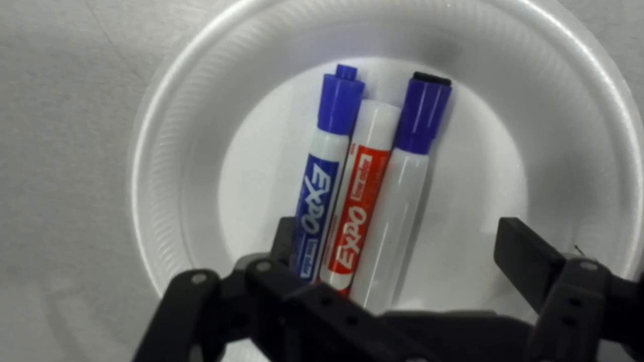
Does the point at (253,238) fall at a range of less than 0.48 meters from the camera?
Yep.
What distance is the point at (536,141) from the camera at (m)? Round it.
0.16 meters.
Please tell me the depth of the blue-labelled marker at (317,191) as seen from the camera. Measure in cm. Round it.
17 centimeters.
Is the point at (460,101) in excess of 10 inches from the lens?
Nope.
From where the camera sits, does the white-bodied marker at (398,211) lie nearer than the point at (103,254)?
Yep.
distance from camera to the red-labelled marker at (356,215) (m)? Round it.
0.17 meters.
